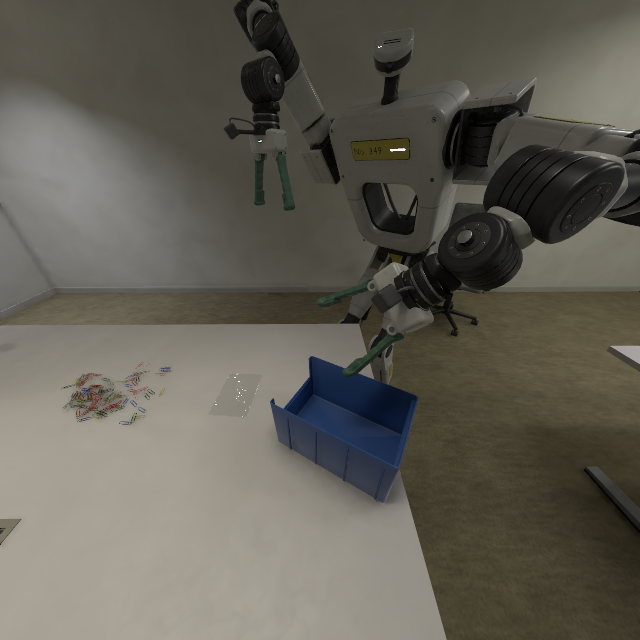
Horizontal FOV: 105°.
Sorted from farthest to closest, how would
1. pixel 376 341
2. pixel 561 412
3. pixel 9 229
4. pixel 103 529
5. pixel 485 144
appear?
pixel 9 229
pixel 561 412
pixel 376 341
pixel 485 144
pixel 103 529

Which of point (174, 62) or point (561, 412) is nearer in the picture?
point (561, 412)

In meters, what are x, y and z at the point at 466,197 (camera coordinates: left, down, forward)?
(-1.393, -1.165, 2.298)

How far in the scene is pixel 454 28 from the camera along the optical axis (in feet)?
5.629

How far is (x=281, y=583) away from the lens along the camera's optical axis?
13.12 inches

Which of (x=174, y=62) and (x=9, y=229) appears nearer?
(x=174, y=62)

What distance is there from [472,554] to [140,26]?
353.6 cm

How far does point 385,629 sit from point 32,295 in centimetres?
383.4

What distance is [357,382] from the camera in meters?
0.511

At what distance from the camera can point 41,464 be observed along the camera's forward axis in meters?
0.464

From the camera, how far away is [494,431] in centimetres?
133.0

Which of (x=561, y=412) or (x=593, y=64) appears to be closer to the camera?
(x=561, y=412)

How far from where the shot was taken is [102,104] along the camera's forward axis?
190.0 centimetres

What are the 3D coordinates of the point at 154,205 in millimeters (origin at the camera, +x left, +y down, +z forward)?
(1568, -1085, 2290)

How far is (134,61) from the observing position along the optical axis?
69.95 inches

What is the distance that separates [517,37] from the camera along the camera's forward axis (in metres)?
1.744

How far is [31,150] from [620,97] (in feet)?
15.941

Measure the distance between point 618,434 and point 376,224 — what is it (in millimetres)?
1751

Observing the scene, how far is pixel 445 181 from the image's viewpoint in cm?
73.9

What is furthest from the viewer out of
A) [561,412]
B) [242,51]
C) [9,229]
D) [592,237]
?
[592,237]

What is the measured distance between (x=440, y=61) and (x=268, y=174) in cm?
154.2

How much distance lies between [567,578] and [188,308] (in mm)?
2924

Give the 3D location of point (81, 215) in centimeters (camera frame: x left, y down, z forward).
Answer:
(229.5, -100.5, 232.5)
